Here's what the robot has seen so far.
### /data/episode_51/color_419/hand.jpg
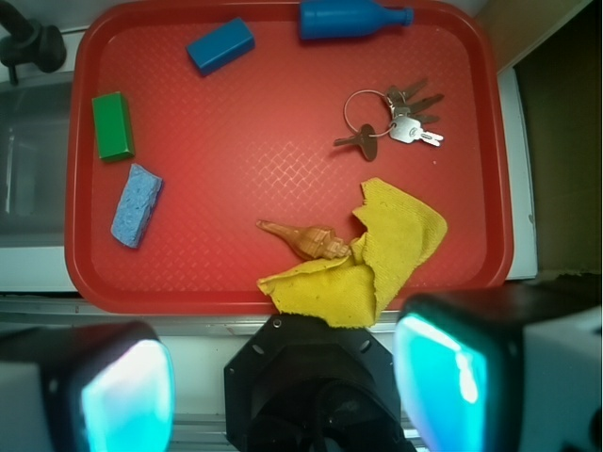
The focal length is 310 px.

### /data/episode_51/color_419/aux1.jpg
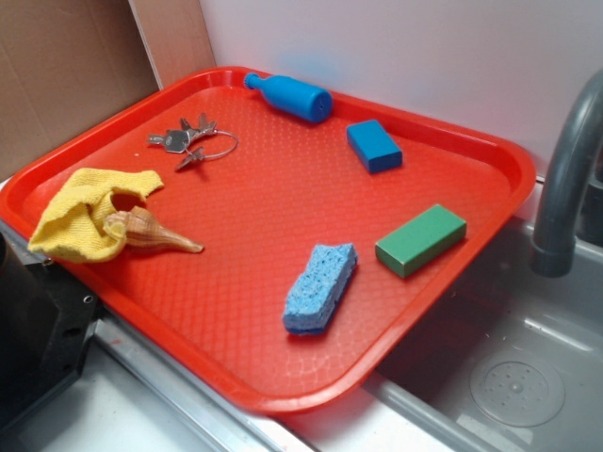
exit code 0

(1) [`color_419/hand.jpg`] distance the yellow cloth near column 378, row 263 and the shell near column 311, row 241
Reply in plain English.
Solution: 5.9 cm
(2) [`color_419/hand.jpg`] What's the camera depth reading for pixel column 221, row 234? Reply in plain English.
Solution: 28.7 cm.
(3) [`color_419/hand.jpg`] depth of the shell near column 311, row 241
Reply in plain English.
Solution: 27.0 cm from the camera.
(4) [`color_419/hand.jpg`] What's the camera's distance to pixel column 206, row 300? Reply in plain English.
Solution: Depth: 27.4 cm.
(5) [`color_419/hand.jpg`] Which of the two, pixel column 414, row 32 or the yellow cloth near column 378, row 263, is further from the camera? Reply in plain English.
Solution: It's pixel column 414, row 32.
